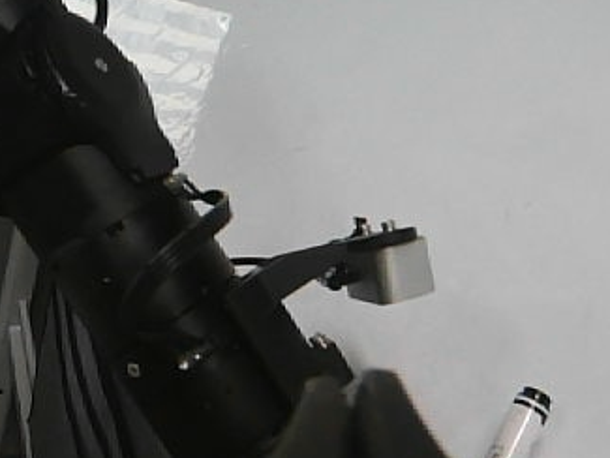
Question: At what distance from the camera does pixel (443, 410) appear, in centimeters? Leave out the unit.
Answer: 41.5

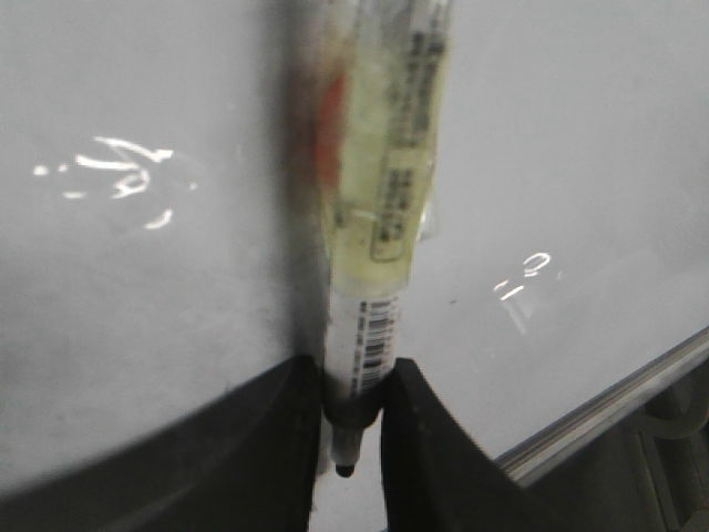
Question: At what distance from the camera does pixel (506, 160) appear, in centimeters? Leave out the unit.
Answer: 15.0

